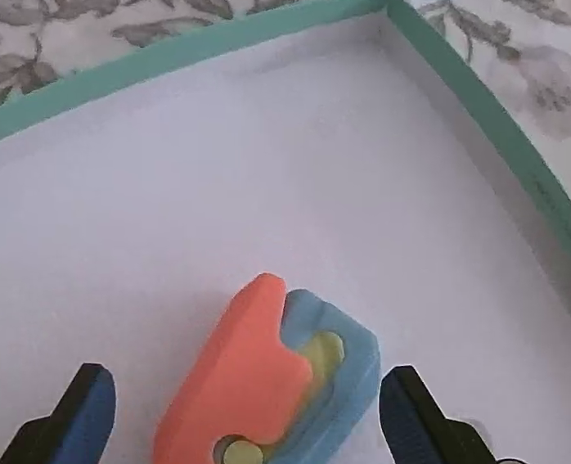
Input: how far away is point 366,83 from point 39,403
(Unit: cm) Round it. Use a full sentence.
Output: The straight-line distance between point 39,403 and point 366,83 is 17 cm.
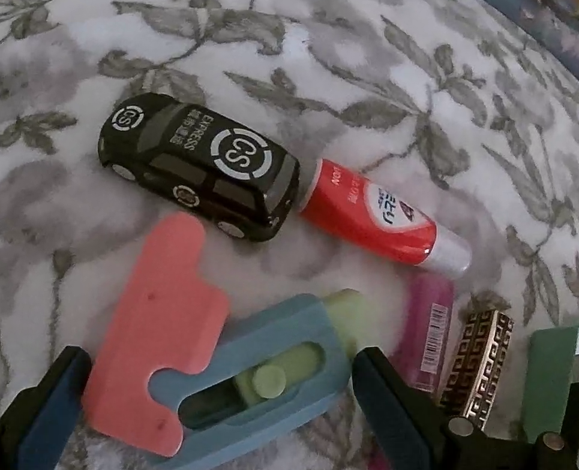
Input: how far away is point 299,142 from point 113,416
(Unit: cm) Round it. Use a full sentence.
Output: The straight-line distance between point 113,416 and point 299,142 is 12 cm.
